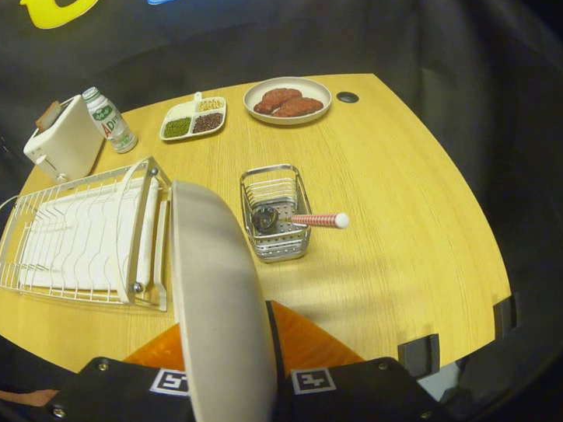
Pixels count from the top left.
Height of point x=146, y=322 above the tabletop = 0 inches
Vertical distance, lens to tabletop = 13 inches
